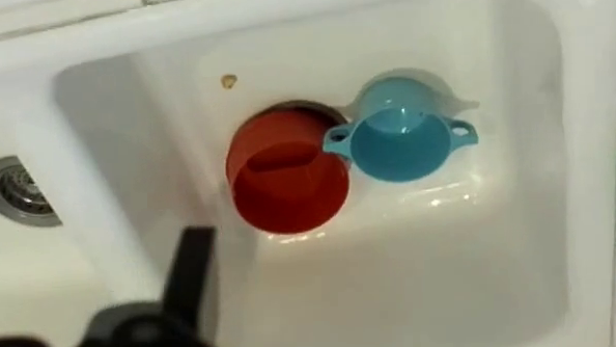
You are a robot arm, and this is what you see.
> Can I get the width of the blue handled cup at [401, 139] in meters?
About 0.099 meters, judging by the image.
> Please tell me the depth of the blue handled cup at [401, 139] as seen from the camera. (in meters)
0.761 meters from the camera.
